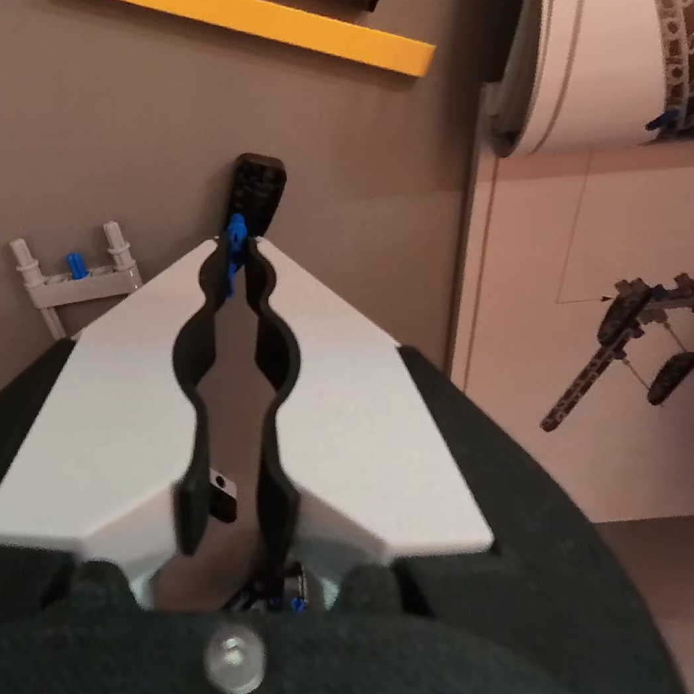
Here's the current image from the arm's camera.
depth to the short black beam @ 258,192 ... 6.1 inches
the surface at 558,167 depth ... 6.7 inches
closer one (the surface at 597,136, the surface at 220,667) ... The surface at 220,667
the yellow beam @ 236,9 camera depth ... 4.9 inches
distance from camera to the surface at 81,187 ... 5.9 inches
